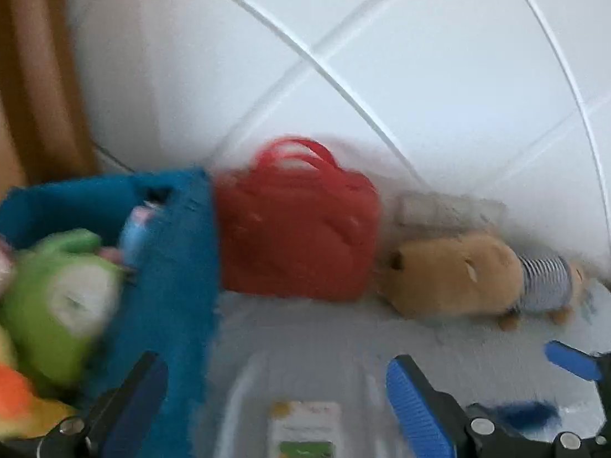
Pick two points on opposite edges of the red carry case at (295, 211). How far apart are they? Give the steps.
True span ~ 26.9 cm
Opposite edges: (289, 296), (302, 138)
Apparent span = sqrt((302 - 289)**2 + (296 - 138)**2) = 159 px
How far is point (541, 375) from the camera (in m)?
0.483
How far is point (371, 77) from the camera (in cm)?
47.8
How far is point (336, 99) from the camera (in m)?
0.512
